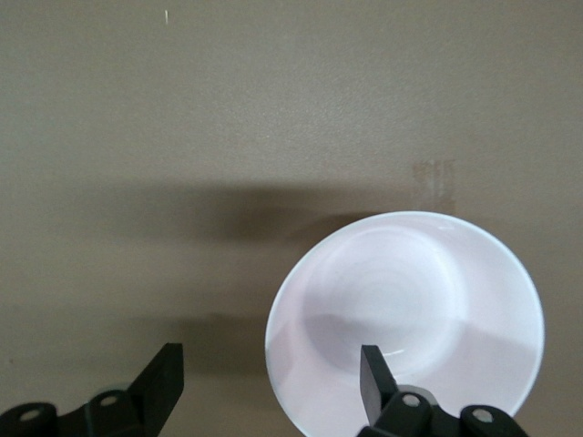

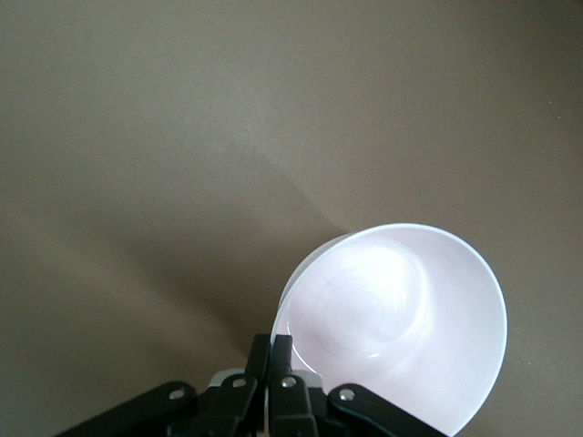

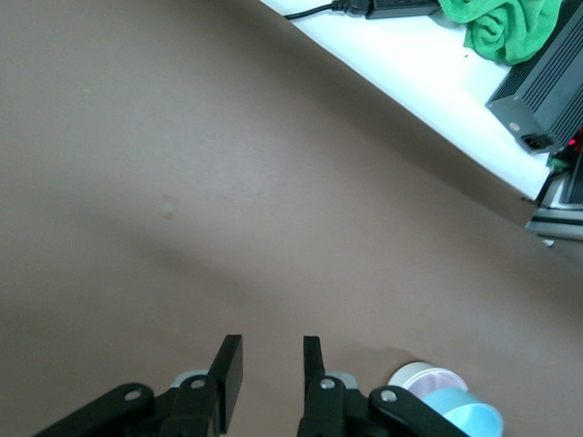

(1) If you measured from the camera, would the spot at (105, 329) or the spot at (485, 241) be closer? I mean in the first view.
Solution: the spot at (485, 241)
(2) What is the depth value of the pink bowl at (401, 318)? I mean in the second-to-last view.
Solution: about 8.5 in
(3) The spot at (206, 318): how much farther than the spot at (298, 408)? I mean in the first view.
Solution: about 1.2 in
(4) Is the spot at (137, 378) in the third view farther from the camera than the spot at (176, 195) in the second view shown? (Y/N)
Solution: Y
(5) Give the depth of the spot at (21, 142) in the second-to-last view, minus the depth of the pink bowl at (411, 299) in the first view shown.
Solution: 1.6 in
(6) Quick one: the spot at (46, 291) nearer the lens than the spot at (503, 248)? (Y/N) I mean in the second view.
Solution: Y
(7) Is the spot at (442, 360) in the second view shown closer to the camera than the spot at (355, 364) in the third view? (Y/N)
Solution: Y
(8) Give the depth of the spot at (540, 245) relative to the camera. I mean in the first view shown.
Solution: about 7.4 in
